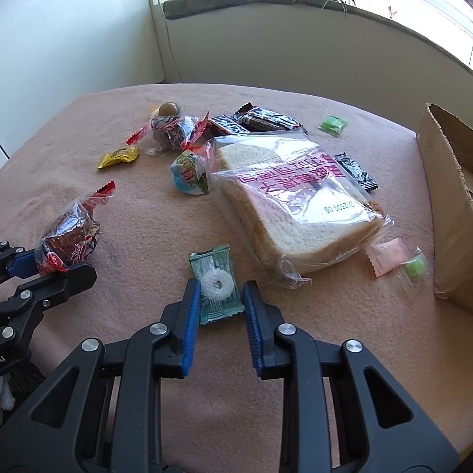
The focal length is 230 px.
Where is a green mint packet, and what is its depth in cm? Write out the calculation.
Position in the image: (213, 270)
Edges: (206, 251), (223, 318)
Size in pixels = sqrt((223 - 206)**2 + (318 - 251)**2) = 69 px
Real size ~ 3.9 cm
Distance = focal length * real size / size in pixels = 230 * 3.9 / 69 = 13.0 cm
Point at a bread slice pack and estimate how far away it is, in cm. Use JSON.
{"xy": [301, 212], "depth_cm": 11.0}
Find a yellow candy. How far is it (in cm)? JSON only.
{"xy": [126, 155], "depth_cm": 20.7}
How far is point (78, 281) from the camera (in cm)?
11.1
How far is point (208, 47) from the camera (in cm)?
53.7
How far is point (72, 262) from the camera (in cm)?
11.3
